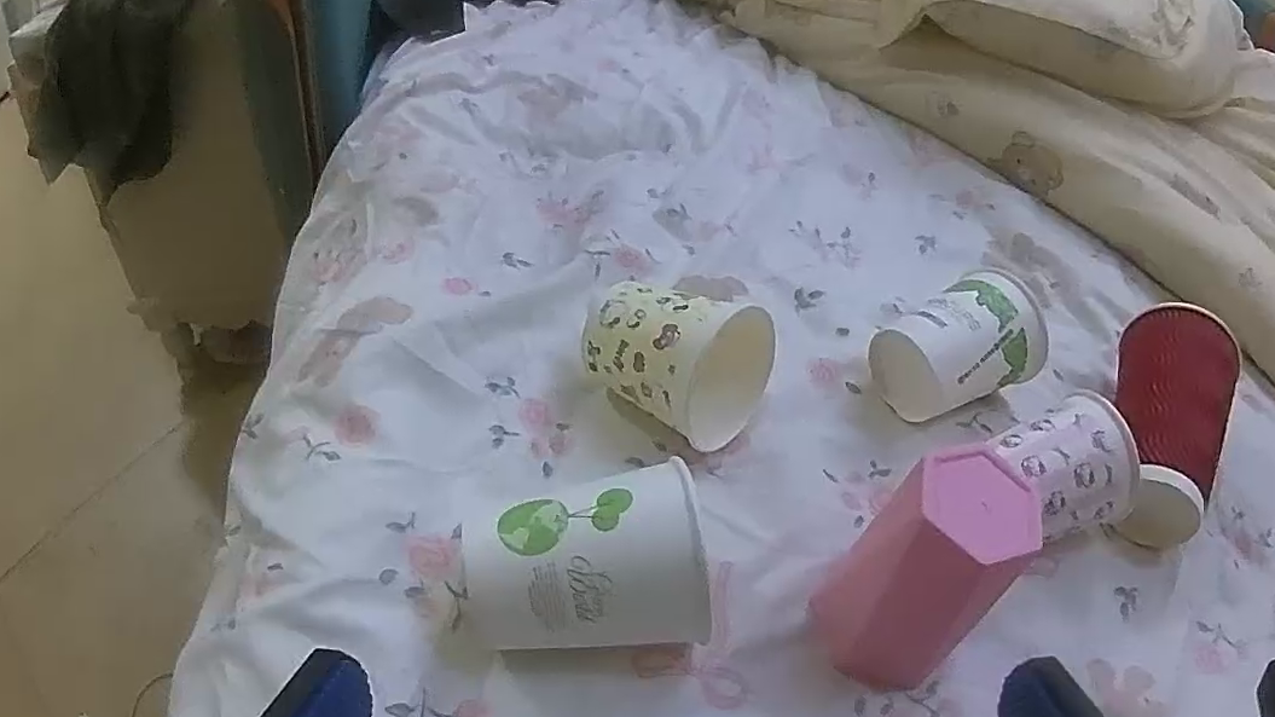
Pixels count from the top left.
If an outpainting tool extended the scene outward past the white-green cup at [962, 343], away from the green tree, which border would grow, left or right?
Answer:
right
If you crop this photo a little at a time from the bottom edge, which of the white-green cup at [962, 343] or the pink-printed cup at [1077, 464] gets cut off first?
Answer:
the pink-printed cup
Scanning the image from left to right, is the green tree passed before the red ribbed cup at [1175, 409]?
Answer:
yes
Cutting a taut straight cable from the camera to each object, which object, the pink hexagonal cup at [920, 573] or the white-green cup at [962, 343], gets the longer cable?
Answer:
the white-green cup
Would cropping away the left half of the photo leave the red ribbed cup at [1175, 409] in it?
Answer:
yes
